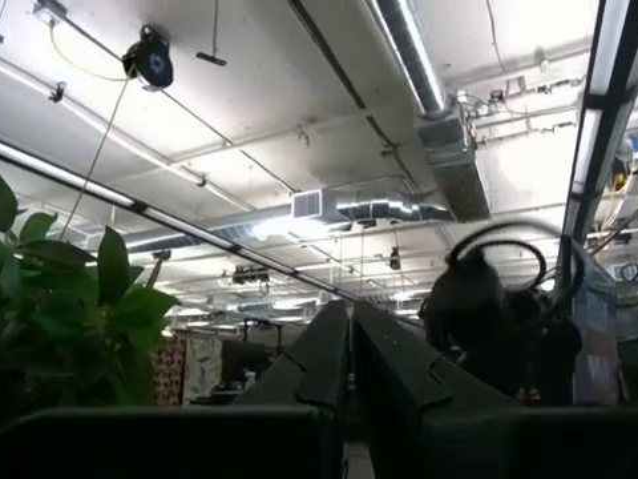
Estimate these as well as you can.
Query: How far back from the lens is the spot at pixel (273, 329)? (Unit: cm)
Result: 574.2
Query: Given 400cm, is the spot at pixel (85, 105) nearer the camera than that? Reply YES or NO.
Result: YES.
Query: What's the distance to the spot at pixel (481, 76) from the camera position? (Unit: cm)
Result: 291.0
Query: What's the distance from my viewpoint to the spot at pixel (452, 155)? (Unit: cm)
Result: 320.3
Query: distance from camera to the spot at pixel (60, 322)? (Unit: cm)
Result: 19.7
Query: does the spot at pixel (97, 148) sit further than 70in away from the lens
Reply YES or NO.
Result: YES.
